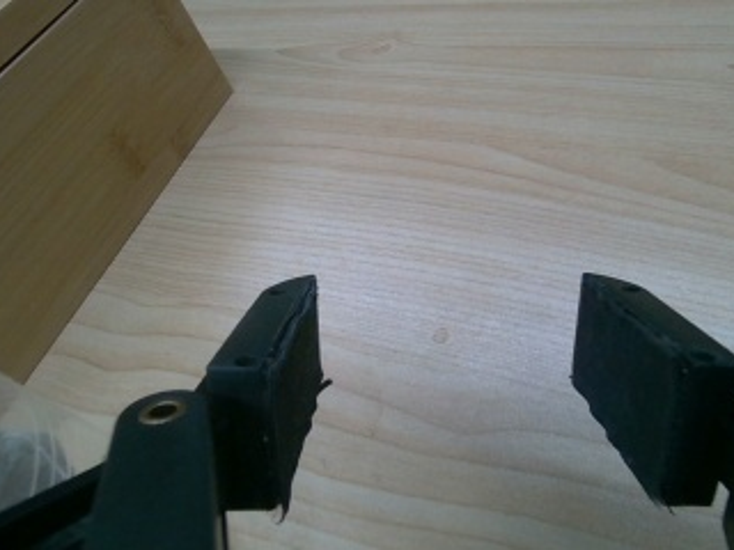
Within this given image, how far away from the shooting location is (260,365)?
0.07m

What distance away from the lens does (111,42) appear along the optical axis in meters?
0.20

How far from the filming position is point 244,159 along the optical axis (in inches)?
9.34

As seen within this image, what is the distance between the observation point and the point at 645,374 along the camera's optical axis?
0.241 ft

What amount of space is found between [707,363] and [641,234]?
0.366 ft

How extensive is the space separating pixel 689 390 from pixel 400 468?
0.09 meters

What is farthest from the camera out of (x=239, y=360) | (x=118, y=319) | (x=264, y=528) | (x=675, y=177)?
(x=118, y=319)

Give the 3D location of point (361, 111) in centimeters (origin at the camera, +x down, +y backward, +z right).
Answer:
(-7.7, -23.4, -0.2)

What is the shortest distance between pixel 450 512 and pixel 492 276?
76mm

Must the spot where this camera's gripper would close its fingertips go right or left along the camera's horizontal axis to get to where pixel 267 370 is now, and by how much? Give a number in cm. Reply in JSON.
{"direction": "left", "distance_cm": 3.1}

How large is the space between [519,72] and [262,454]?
207 mm

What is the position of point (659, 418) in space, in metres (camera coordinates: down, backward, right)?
(0.021, -0.070, 0.043)

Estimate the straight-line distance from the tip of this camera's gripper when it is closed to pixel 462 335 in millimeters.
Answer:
52

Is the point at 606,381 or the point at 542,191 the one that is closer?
the point at 606,381

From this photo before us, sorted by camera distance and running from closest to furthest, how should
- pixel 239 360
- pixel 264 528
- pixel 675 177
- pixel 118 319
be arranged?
pixel 239 360, pixel 264 528, pixel 675 177, pixel 118 319

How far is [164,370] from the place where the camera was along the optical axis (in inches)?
7.28

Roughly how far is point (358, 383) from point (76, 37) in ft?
0.54

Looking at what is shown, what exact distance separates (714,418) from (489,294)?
0.10 meters

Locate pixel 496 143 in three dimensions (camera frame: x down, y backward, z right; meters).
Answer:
(-0.054, -0.201, 0.053)

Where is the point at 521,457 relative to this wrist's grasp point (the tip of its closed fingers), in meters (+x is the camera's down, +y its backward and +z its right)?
(0.044, -0.024, 0.026)

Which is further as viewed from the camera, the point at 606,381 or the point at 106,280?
the point at 106,280

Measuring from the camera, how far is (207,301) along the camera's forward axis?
0.645 ft

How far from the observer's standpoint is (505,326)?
158mm

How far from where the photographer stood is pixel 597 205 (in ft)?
0.57

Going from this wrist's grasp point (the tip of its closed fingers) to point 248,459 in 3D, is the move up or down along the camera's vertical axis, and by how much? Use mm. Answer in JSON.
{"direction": "down", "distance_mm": 19}

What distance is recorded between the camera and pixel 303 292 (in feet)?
0.31
